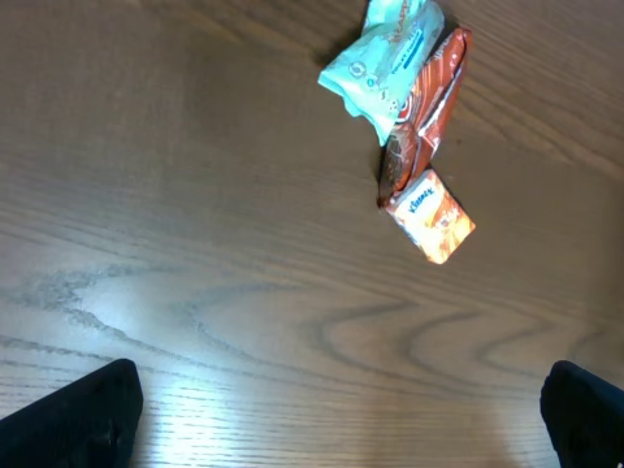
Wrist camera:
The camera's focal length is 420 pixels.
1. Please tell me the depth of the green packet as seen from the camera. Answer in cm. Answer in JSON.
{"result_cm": 33.2}
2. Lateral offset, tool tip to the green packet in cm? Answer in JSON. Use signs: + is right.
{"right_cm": 2.4}
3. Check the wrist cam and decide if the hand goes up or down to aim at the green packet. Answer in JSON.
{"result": "up"}
